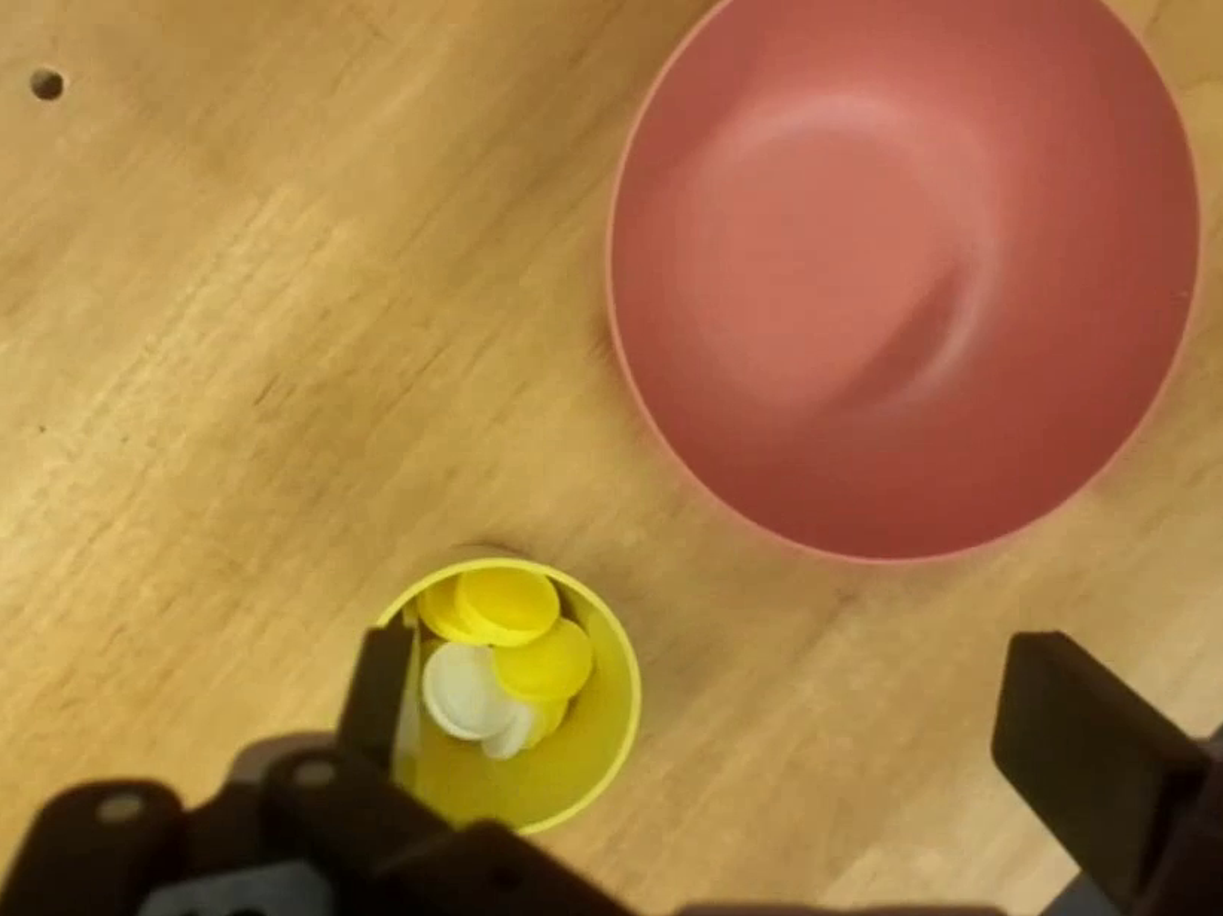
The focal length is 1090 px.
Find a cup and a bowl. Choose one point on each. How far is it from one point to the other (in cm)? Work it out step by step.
Cup: at (598, 751), depth ~ 30.7 cm
Bowl: at (823, 253), depth ~ 36.0 cm
Offset across the image ~ 17.3 cm
Depth offset = 36.0 - 30.7 = 5.3 cm
Total distance = sqrt(offset across the image**2 + depth offset**2) = sqrt(17.3**2 + 5.3**2) = 18.1 cm
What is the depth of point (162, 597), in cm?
36.0
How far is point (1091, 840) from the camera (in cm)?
13.6
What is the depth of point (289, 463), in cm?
35.7
